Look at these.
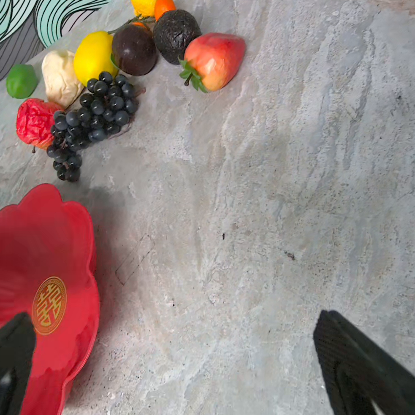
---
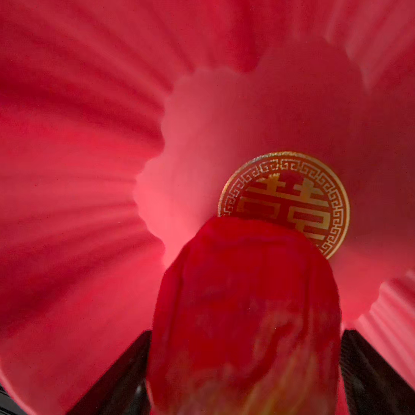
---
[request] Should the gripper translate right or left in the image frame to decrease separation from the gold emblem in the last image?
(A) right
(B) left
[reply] A
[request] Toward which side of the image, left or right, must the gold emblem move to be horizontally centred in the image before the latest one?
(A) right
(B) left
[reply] A
